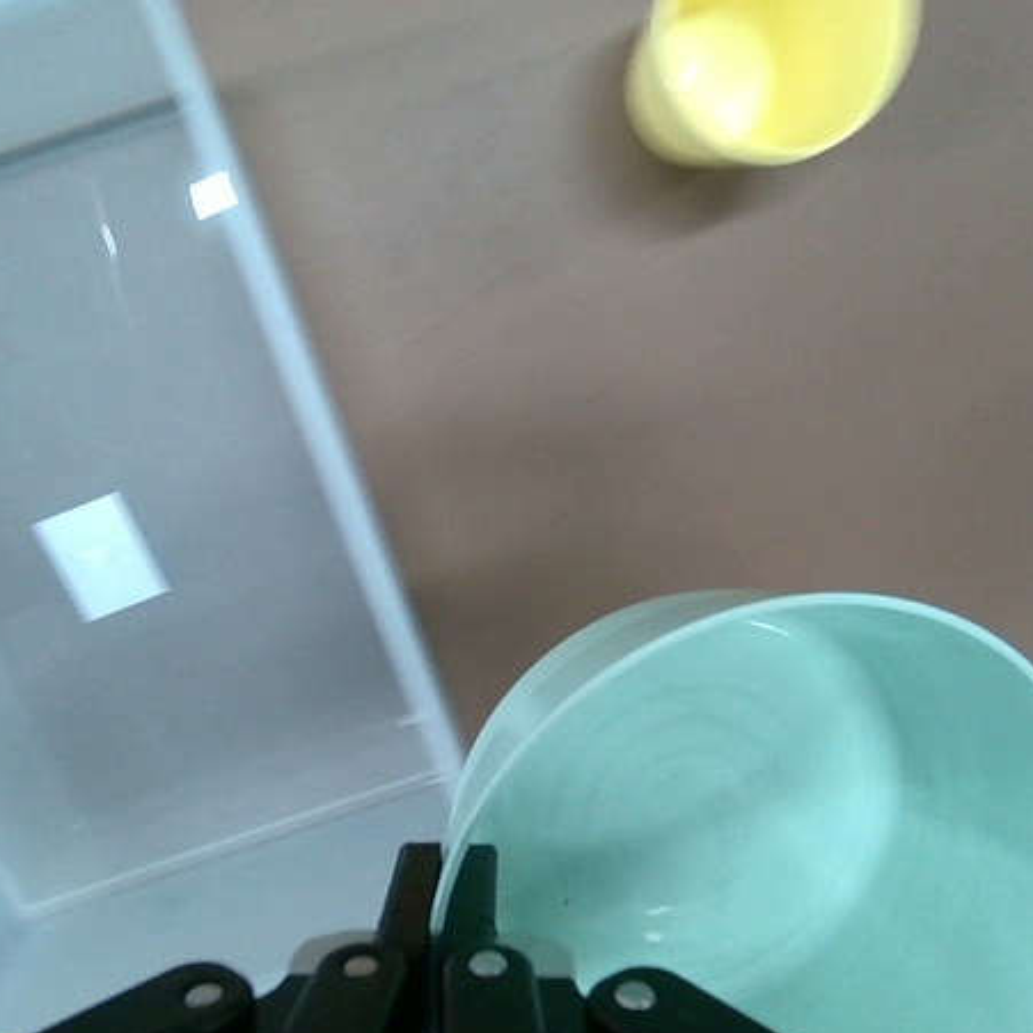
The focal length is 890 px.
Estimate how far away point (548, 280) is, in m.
0.350
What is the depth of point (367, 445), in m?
0.362
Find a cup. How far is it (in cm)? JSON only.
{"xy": [736, 81], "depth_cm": 33.2}
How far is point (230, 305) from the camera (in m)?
0.340
